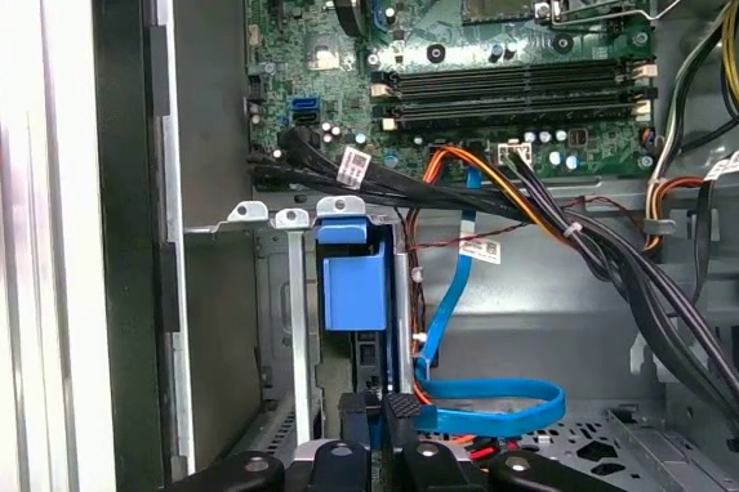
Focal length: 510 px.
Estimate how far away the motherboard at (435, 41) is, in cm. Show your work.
Real size ~ 24.6 cm
Opposite edges: (246, 41), (651, 41)
Size in the image = 651 - 246 = 405 px
Distance from the camera = focal length * real size / size in the image = 510 * 24.6 / 405 = 31.0 cm
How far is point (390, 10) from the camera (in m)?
0.308
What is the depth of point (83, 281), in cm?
37.4
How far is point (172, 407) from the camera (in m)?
0.181
